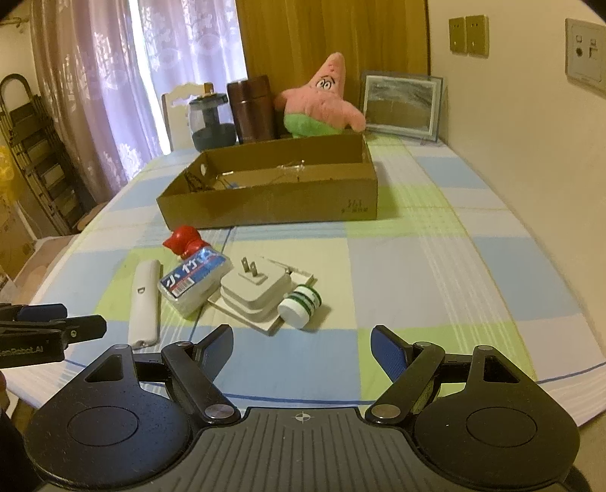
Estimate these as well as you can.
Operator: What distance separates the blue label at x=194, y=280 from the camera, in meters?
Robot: 0.298 meters or so.
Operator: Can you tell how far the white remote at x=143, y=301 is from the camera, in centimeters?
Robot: About 30.6 centimeters.
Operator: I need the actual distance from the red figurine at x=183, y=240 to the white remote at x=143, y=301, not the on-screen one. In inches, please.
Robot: It comes to 3.8 inches.
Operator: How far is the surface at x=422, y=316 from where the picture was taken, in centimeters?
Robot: Approximately 26.2 centimeters.
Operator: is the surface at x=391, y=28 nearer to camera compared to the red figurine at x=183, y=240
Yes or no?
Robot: No.
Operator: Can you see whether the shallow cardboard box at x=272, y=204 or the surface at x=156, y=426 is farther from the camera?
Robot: The shallow cardboard box at x=272, y=204 sits farther back.
